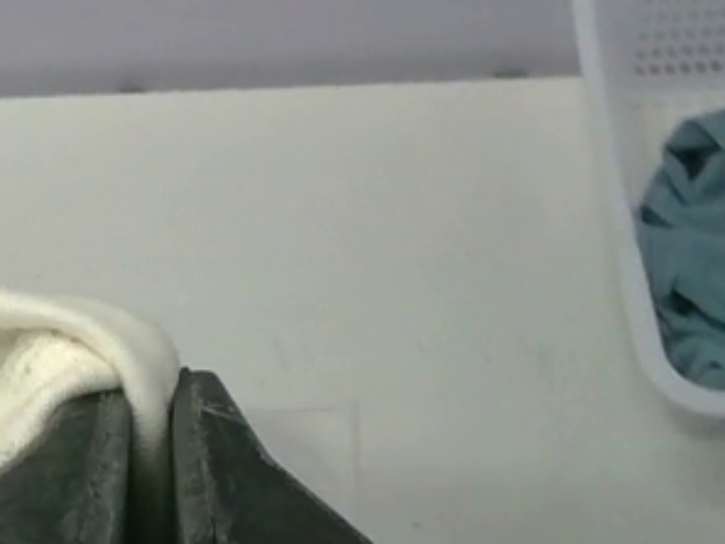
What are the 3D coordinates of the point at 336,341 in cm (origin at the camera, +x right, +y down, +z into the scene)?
(-2.0, 4.6, 71.8)

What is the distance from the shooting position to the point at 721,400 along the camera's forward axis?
0.566m

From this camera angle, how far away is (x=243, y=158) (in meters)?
0.818

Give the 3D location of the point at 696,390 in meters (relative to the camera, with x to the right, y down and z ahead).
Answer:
(0.163, 0.059, 0.570)

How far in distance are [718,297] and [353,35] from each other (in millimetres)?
346

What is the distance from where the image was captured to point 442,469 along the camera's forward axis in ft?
2.175

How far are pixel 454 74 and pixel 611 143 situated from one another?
0.214m

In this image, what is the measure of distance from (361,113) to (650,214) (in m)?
0.248

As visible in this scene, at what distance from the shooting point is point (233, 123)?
2.755 ft

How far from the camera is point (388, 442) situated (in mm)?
676

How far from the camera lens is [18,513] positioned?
3.38 inches

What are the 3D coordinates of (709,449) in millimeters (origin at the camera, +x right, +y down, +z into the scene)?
(197, 103, 664)

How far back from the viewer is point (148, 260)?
764 millimetres

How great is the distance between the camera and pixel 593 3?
749 millimetres

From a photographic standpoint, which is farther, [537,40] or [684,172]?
[537,40]

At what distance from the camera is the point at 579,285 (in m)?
0.735

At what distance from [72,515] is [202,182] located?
73.1 cm

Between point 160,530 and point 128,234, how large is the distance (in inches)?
27.04

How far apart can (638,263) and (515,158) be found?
8.09 inches
